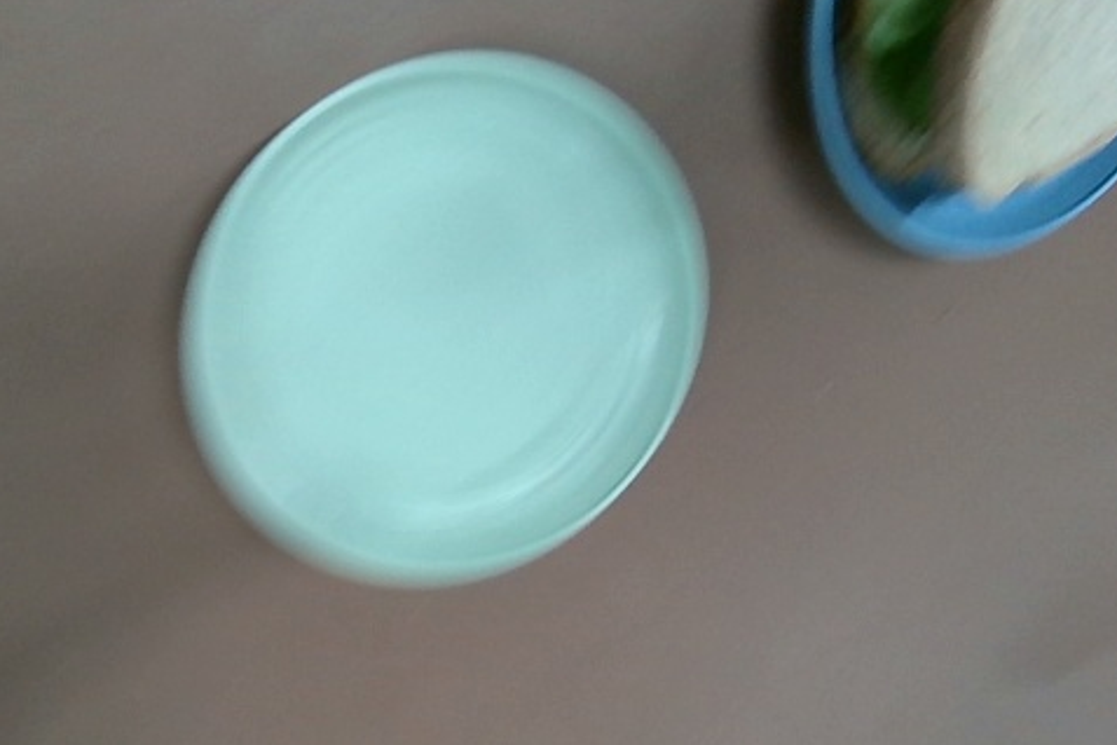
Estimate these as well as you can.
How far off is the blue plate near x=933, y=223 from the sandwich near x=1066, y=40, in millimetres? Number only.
85

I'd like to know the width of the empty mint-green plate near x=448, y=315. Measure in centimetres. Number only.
19.9

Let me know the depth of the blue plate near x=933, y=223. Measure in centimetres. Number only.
39.6

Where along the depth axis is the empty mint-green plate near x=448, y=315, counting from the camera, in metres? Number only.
0.356

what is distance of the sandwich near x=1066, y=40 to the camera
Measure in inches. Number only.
12.9

